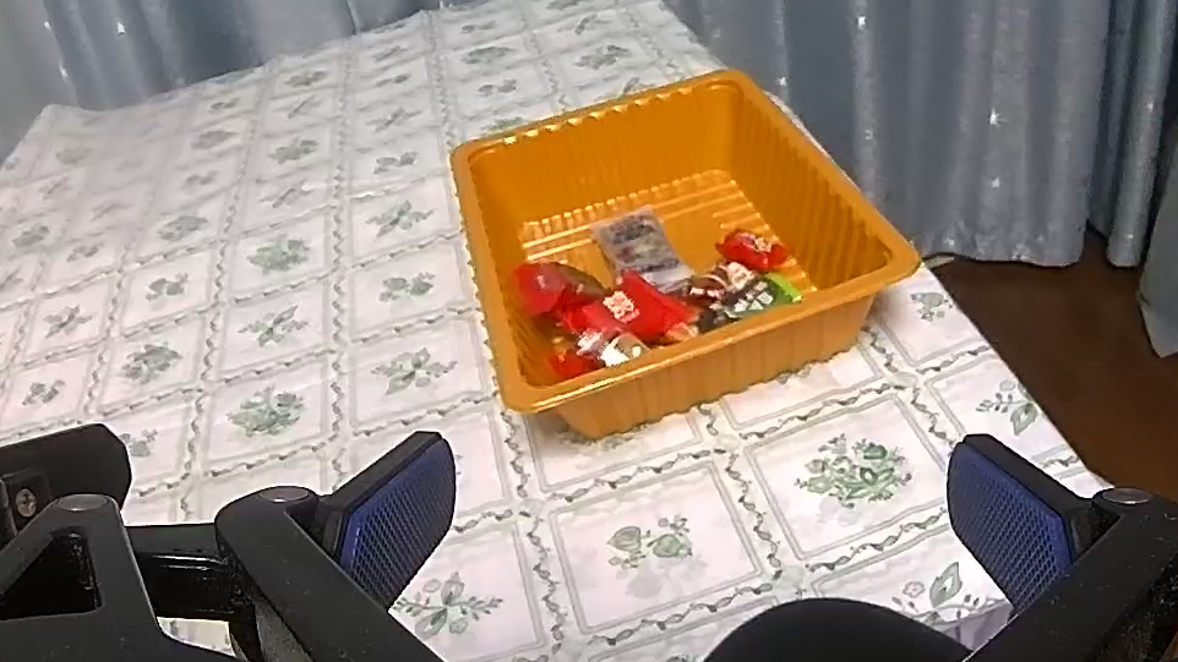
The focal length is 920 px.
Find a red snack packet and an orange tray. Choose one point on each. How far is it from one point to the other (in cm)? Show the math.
Red snack packet: pixel (748, 250), depth ≈ 55.9 cm
Orange tray: pixel (707, 151), depth ≈ 66.3 cm
Offset in the image plane ≈ 7.3 cm
Depth offset = 66.3 − 55.9 = 10.4 cm
Distance = √(offset in the image plane² + depth offset²) = √(7.3² + 10.4²) = 12.7 cm
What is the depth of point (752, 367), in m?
0.47
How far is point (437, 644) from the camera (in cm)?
37.7
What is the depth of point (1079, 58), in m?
1.41
